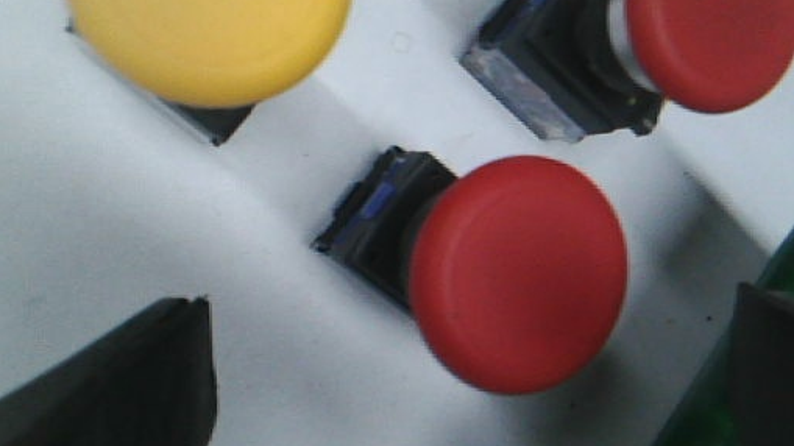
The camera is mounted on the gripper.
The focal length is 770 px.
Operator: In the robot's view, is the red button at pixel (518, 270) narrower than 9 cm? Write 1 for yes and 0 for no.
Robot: 1
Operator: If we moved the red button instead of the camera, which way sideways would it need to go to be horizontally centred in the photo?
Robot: Left
